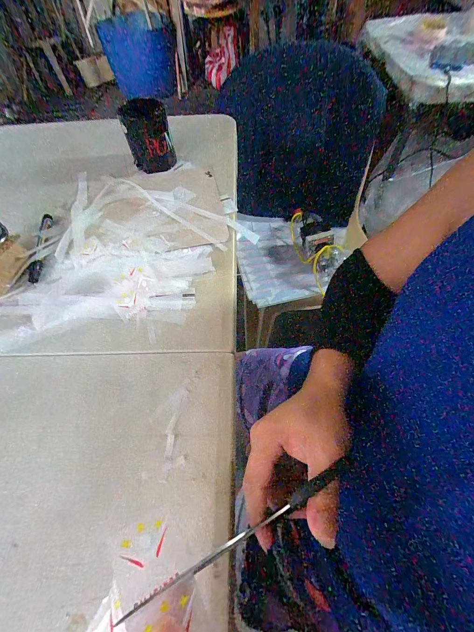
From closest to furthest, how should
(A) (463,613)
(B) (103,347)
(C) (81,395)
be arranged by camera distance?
1. (A) (463,613)
2. (C) (81,395)
3. (B) (103,347)

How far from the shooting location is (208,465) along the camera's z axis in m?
0.269

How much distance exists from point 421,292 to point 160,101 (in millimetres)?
485

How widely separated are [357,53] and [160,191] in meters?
0.913

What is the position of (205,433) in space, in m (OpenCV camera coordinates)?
(-0.032, 0.120, 0.285)

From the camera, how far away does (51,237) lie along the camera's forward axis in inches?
17.36

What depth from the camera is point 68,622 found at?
0.708 feet

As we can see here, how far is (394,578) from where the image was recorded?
0.189 m

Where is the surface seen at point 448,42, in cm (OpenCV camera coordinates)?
(67.6, -87.7, 89.2)

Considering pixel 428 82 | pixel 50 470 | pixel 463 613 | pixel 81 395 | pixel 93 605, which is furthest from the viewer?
pixel 428 82

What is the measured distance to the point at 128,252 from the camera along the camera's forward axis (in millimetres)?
423

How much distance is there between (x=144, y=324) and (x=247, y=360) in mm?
253

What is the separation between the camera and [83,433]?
0.952 ft

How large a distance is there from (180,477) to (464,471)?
0.233 metres

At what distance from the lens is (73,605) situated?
8.66 inches

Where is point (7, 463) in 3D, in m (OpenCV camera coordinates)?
(-0.228, 0.146, 0.277)

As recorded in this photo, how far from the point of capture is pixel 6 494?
0.865 feet

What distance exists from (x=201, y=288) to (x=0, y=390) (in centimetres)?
26.4

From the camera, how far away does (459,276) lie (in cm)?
23.2

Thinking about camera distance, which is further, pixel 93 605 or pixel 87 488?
pixel 87 488

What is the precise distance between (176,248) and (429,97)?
2.599 feet

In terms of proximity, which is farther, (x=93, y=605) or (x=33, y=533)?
(x=33, y=533)

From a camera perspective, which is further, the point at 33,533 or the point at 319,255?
the point at 319,255
